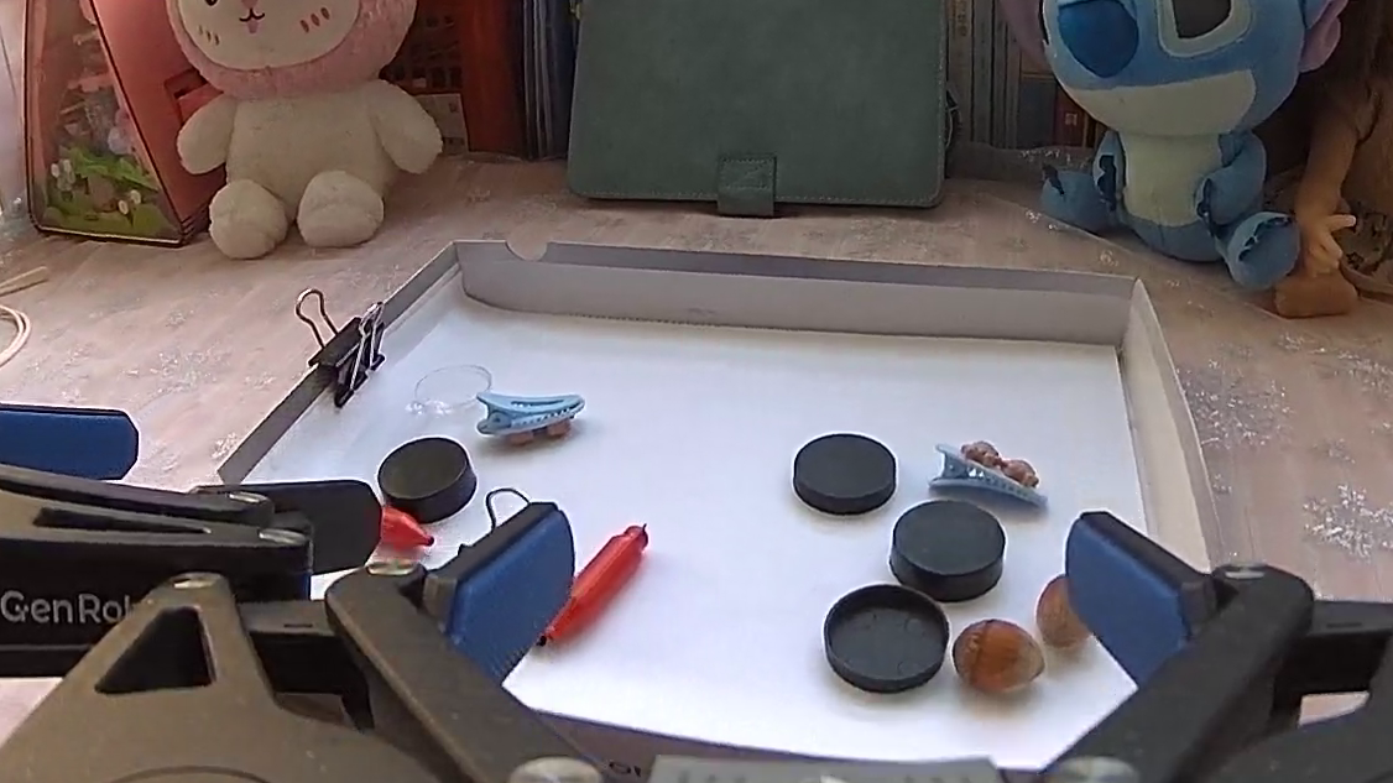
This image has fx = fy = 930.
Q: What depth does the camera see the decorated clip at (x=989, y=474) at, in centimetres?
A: Depth: 28.6 cm.
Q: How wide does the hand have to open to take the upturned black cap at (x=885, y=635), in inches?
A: Probably around 1.3 in.
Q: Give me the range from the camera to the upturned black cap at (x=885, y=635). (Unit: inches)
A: The camera is 9.4 in from the upturned black cap at (x=885, y=635).
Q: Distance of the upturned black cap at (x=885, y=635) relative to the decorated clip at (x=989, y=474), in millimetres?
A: They're about 69 mm apart.
